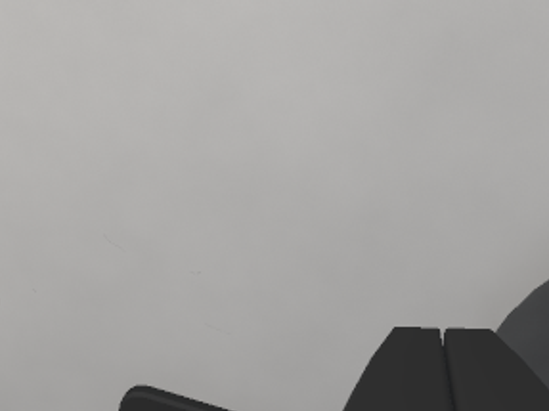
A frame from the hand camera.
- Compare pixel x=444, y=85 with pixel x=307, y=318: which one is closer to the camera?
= pixel x=444, y=85
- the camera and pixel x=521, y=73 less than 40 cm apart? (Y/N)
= Y
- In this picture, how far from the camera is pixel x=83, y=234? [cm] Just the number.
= 28.6
